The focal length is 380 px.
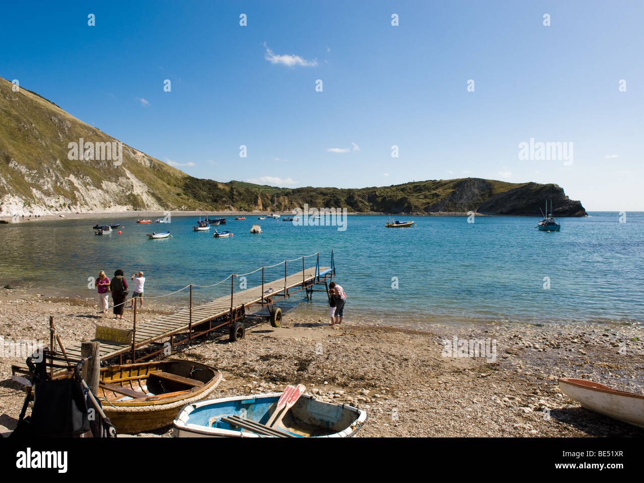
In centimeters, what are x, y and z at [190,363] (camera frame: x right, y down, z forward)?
(-378, 352, 1083)

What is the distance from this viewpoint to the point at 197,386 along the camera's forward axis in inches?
386

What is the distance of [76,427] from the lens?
4664mm

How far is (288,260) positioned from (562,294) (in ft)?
82.3

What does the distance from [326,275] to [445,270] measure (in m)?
14.2

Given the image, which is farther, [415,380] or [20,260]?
[20,260]

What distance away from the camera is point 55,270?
33.2m

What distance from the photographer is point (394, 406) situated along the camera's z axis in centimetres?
1021

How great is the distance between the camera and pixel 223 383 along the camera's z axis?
11300 mm

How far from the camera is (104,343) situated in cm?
1196

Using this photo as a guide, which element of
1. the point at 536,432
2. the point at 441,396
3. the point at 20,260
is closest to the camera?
the point at 536,432

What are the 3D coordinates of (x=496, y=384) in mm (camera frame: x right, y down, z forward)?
(5631, 4610, 12181)

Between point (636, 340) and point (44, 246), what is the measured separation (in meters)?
59.5

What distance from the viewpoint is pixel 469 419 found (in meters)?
9.62

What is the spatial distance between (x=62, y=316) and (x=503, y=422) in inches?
773

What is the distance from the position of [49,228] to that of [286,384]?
84.4 m

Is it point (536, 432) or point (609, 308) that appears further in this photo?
point (609, 308)

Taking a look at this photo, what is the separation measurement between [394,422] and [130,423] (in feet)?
20.1

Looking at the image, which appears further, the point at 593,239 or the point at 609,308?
the point at 593,239

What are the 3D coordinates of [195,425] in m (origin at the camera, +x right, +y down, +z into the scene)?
(-2.43, 3.51, 7.18)

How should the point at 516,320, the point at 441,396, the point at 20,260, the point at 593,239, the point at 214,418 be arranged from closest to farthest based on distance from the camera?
the point at 214,418, the point at 441,396, the point at 516,320, the point at 20,260, the point at 593,239

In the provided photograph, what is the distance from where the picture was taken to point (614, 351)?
51.3 ft

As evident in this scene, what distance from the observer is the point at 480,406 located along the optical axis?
10.4m
